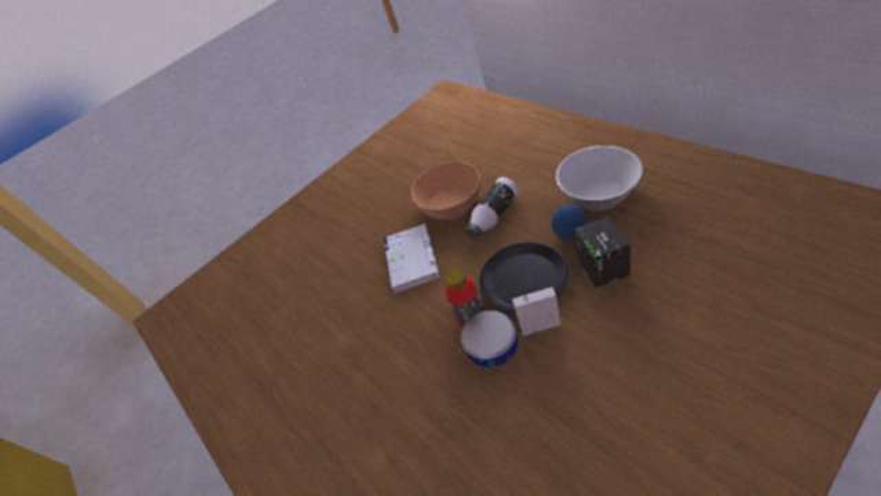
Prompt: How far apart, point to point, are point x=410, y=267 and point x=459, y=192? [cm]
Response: About 22.0cm

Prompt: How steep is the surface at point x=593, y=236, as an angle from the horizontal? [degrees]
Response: About 0°

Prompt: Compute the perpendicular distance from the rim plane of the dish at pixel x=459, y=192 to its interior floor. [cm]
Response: About 5.0cm

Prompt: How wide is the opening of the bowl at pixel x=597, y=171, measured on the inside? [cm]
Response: About 14.0cm

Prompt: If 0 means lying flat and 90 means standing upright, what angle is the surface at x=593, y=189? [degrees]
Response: About 0°

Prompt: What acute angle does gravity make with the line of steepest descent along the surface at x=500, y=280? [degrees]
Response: About 90°

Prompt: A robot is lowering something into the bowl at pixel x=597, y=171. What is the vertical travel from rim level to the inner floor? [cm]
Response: About 5.3cm

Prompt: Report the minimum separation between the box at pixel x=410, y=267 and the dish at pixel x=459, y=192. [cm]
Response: About 1.9cm

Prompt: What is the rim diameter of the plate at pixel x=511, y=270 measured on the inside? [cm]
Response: About 14.7cm

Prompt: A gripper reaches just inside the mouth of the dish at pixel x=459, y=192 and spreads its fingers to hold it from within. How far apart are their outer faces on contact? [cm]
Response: About 13.9cm

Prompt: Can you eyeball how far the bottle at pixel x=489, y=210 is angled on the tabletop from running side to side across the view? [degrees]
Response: About 55°

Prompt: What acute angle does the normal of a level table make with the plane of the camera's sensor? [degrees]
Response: About 45°

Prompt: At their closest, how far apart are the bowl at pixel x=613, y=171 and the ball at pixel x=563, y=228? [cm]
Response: About 1.2cm

